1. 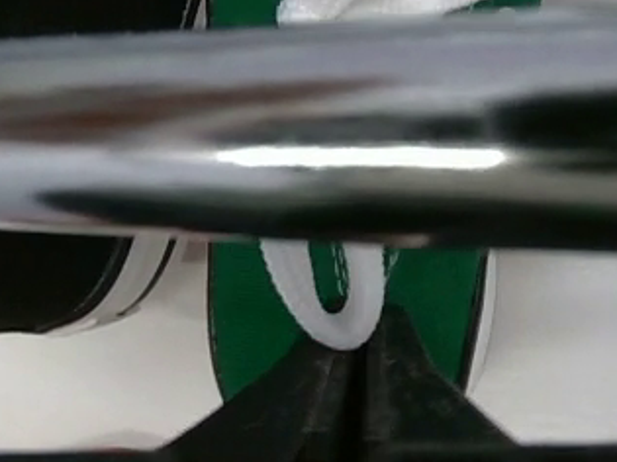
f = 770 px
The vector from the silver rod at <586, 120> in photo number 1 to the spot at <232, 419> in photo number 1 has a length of 5.5 cm.
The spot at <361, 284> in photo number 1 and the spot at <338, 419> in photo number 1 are 3.0 cm apart.
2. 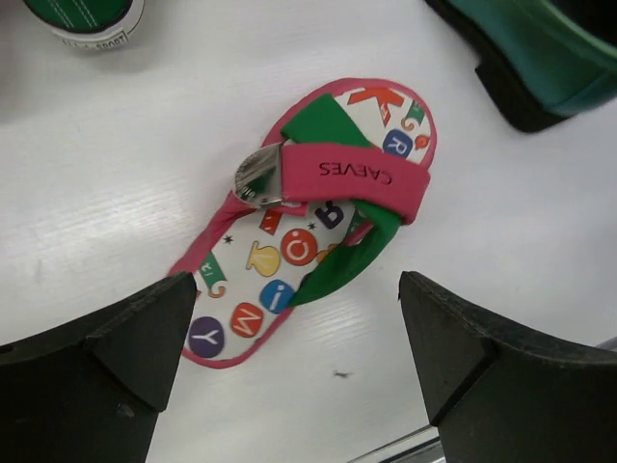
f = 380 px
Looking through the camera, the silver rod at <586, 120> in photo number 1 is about 5.0 cm away.
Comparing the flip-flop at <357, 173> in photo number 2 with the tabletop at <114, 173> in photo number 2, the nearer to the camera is the flip-flop.
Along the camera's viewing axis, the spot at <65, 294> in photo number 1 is 19.5 cm out.
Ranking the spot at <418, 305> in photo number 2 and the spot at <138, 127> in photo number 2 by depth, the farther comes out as the spot at <138, 127> in photo number 2.
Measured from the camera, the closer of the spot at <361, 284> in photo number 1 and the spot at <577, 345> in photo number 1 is the spot at <361, 284> in photo number 1.
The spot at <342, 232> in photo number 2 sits 27.4 cm from the camera.
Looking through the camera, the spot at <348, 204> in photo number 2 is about 27.7 cm away.
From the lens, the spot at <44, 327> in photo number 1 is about 20.0 cm away.
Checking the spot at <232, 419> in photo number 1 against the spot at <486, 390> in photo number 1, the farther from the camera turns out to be the spot at <486, 390> in photo number 1.
